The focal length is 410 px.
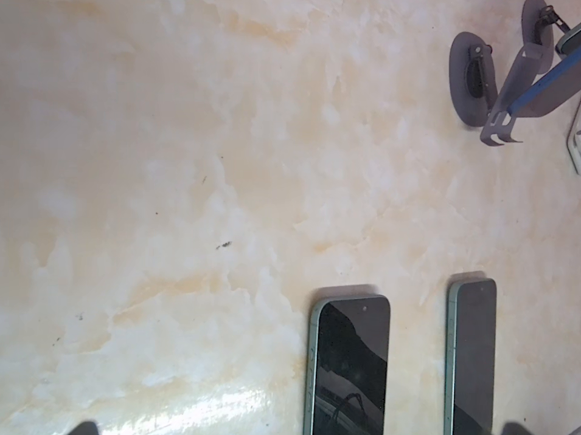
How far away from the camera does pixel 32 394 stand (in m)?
0.179

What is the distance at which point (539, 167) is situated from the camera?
1.577 feet

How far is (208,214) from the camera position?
0.227m

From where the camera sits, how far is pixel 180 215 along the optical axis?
0.714 feet

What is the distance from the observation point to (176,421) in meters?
0.217

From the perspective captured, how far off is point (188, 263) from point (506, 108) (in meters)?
0.298

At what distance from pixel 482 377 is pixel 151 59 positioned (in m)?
0.381

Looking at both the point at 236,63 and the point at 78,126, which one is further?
the point at 236,63

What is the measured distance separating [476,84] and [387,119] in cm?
13.4

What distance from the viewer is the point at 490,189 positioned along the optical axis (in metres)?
0.413

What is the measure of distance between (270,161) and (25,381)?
0.522 ft

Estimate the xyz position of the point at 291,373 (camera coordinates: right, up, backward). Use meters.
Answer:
(0.000, -0.093, -0.262)

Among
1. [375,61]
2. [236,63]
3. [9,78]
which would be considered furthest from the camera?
[375,61]

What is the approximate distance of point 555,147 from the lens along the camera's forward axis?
1.664ft

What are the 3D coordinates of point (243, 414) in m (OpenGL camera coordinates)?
(-0.028, -0.108, -0.242)

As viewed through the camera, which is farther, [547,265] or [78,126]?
[547,265]

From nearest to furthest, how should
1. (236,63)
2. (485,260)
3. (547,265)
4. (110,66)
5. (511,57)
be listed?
(110,66), (236,63), (485,260), (511,57), (547,265)

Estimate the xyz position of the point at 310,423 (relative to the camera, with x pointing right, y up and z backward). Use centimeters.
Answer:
(1.3, -12.4, -26.4)

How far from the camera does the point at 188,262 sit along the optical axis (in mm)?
221

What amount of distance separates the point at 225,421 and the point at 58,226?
0.134 m

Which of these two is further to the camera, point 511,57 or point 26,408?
point 511,57

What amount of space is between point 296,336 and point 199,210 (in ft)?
0.331

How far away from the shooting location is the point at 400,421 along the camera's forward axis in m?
0.329
